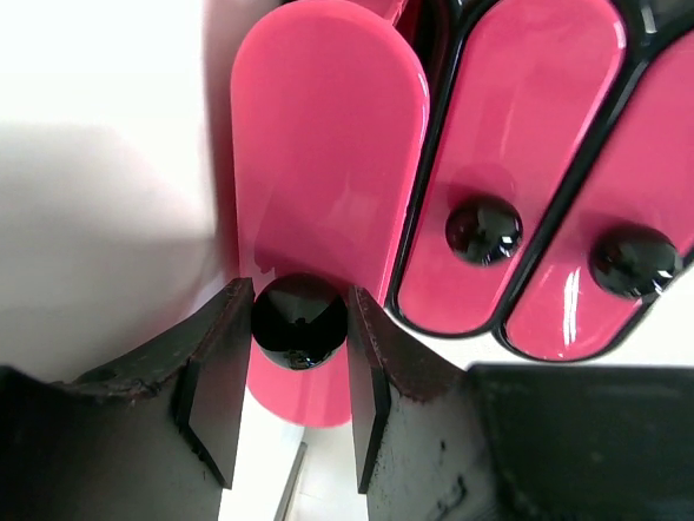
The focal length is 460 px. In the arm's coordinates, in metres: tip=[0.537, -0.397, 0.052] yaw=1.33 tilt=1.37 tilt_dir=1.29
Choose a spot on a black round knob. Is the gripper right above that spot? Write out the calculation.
Black round knob: pixel (299, 315)
Spot straight below the gripper: (265, 288)
Error right in the picture ≈ -0.011 m, after correcting for the viewing angle (in raw pixels, the point is right of the landing spot)
Error up in the picture ≈ 0.007 m, after correcting for the viewing angle (in raw pixels, the point is below the landing spot)
Picture right, in the arm's axes = (cos(yaw), sin(yaw)) = (cos(1.33), sin(1.33)) = (0.238, 0.971)
Picture up, in the arm's axes = (-sin(yaw), cos(yaw)) = (-0.971, 0.238)
Move = error right · picture right + error up · picture up = -0.011 · (0.238, 0.971) + 0.007 · (-0.971, 0.238) = (-0.009, -0.009) m
Target = tip + move = (0.537, -0.397) + (-0.009, -0.009) = (0.528, -0.406) m
Length of the move = √((-0.009)² + (-0.009)²) = 0.013 m
Lined up (within 0.02 m)? 0.013 < 0.02, so yes
